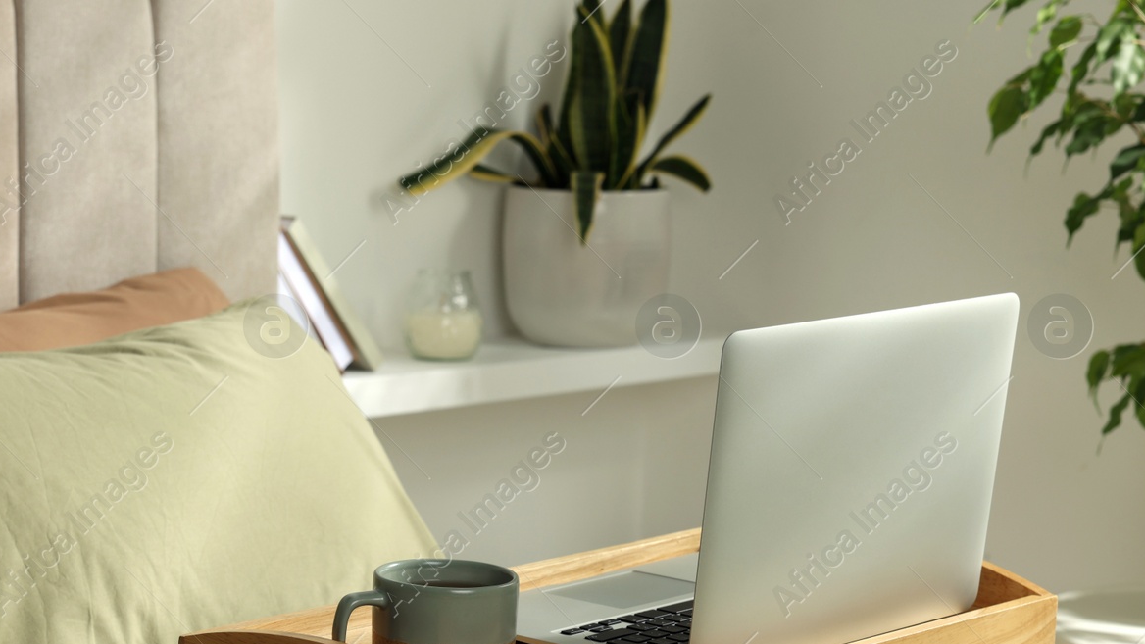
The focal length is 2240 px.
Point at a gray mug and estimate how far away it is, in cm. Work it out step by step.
Pixel: (443, 619)
Edges: (343, 596), (516, 637)
Apparent size = sqrt((516 - 343)^2 + (637 - 596)^2) = 178 px
Physical size ≈ 10.6 cm
Distance from the camera = focal length * physical size / apparent size = 2240 * 10.6 / 178 = 133.4 cm
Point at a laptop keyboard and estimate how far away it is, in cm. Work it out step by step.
Pixel: (645, 630)
Edges: (561, 634), (689, 629)
Apparent size = sqrt((689 - 561)^2 + (634 - 629)^2) = 128 px
Physical size ≈ 8.3 cm
Distance from the camera = focal length * physical size / apparent size = 2240 * 8.3 / 128 = 145.2 cm
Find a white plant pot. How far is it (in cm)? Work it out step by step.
Pixel: (579, 270)
Edges: (506, 290), (669, 235)
Apparent size = sqrt((669 - 506)^2 + (290 - 235)^2) = 172 px
Physical size ≈ 20.4 cm
Distance from the camera = focal length * physical size / apparent size = 2240 * 20.4 / 172 = 265.7 cm
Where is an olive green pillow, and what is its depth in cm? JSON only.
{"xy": [67, 525], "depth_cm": 156.1}
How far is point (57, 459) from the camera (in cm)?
158.8
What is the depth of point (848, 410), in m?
1.363
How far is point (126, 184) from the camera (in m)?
2.124
